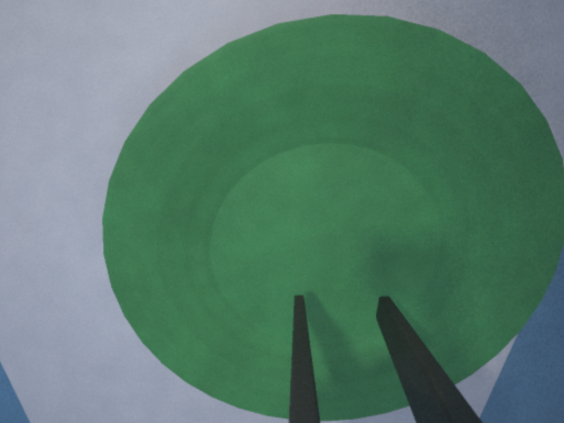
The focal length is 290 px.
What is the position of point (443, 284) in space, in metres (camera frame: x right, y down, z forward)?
(0.093, 0.042, 0.169)

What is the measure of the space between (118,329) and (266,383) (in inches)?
4.12

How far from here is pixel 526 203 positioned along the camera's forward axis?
0.138 metres

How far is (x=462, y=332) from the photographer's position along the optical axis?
0.171 m

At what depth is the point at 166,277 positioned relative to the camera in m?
0.160

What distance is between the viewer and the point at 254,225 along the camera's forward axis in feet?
0.521

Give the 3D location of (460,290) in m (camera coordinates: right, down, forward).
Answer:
(0.101, 0.046, 0.167)

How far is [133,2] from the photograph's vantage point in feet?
0.412

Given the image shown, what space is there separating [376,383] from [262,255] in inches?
4.51

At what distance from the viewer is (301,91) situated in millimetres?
125

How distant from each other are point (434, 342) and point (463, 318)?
0.075ft

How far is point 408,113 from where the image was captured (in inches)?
5.14

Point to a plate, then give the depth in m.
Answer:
(333,211), 0.156 m

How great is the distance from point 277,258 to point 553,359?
209 millimetres

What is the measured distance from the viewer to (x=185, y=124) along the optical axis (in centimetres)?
12.5
